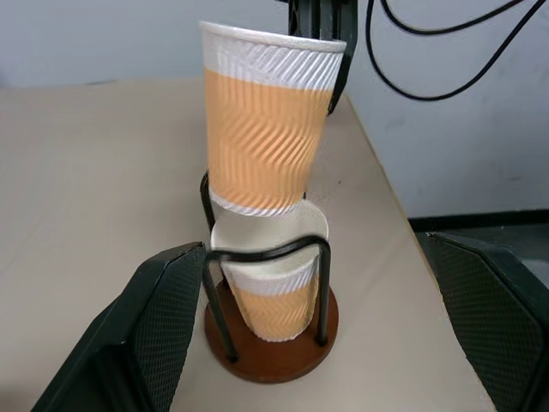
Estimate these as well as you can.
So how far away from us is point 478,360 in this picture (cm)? 7.8 centimetres.
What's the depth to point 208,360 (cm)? 24.4 centimetres.
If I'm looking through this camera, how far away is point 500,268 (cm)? 7.1 centimetres.
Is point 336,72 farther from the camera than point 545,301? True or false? True.
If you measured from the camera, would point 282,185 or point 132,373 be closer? Point 132,373.
